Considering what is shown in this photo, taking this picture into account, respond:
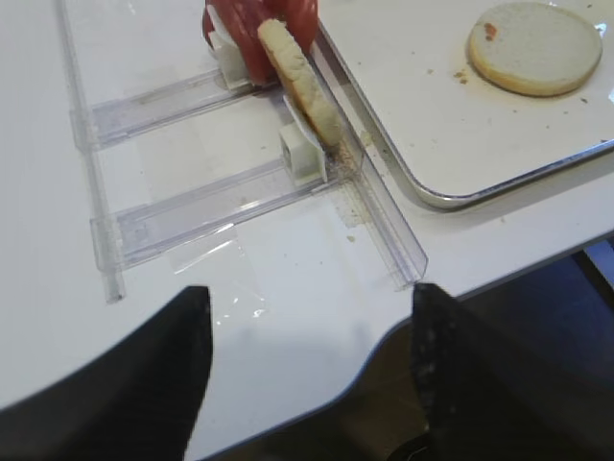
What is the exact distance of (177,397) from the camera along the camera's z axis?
3.68 inches

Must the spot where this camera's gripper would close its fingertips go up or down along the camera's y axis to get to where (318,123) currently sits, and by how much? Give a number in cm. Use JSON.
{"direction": "up", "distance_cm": 7.7}

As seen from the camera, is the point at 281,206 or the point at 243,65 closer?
the point at 281,206

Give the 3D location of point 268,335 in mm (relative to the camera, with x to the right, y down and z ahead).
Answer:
(-23, 73, 270)

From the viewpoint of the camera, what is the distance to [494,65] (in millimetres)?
336

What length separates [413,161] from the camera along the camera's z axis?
31.9cm

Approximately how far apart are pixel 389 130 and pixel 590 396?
27.8 centimetres

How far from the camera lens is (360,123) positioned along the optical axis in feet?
1.118

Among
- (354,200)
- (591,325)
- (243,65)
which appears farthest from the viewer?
(591,325)

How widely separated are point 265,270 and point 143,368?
8.34 inches

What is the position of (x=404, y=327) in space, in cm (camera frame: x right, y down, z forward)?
(5.6, 6.9, 27.2)

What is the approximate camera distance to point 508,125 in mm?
327

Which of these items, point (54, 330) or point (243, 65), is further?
point (243, 65)

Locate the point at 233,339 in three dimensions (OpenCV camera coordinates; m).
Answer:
(-0.043, 0.075, 0.270)

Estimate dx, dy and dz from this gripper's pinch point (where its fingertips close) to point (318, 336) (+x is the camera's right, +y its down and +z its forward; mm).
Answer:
(5, 45, 147)

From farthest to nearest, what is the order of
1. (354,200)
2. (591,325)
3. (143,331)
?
(591,325) → (354,200) → (143,331)

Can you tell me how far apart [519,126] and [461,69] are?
0.208 ft

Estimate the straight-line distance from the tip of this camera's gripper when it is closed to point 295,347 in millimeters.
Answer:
153

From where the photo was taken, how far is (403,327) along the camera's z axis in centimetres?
27.1

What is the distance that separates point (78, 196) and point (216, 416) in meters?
0.177

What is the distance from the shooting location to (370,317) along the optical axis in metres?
0.271

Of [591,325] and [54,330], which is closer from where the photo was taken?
[54,330]

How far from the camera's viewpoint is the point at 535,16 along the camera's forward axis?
356 mm

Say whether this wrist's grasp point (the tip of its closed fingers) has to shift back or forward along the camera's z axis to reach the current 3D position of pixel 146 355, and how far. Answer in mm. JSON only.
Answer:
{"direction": "back", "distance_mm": 38}

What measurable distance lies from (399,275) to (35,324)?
0.220m

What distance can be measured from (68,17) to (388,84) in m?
0.291

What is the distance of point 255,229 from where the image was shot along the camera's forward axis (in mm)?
304
